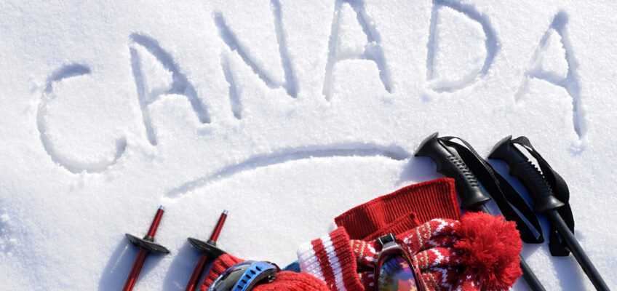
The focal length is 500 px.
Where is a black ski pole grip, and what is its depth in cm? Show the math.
Location: (527, 175)
Edges: (498, 142), (554, 209)
Apparent size = √((554 - 498)² + (209 - 142)²) = 87 px
Physical size ≈ 14.4 cm
Depth = focal length · physical size / apparent size = 500 · 14.4 / 87 = 82.8 cm
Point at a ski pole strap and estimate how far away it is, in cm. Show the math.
Location: (557, 193)
Edges: (528, 139), (569, 254)
Apparent size = √((569 - 528)² + (254 - 139)²) = 122 px
Physical size ≈ 20.1 cm
Depth = focal length · physical size / apparent size = 500 · 20.1 / 122 = 82.4 cm
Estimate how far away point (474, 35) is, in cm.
88.6
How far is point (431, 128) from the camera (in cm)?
85.8
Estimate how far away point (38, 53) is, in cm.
83.9
